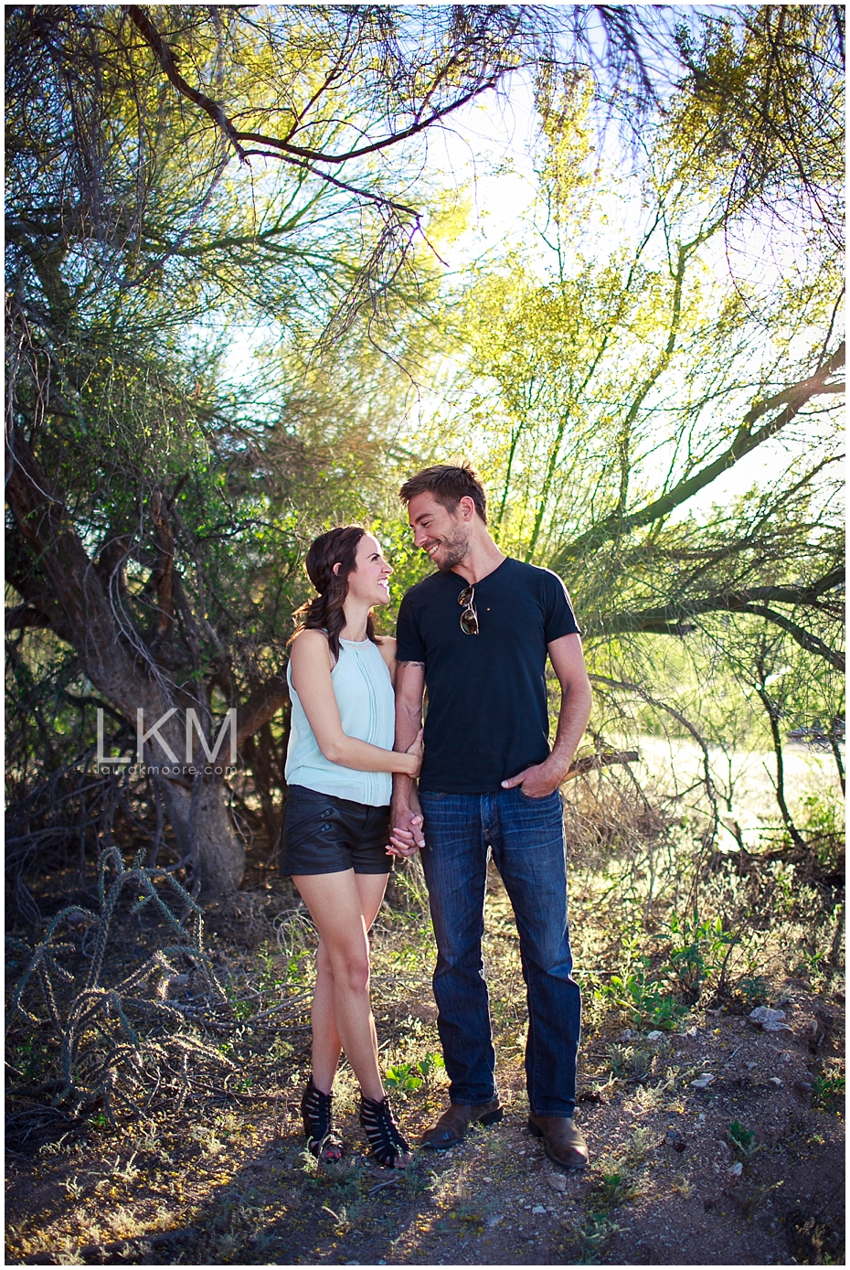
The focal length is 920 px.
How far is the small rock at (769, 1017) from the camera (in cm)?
347.5
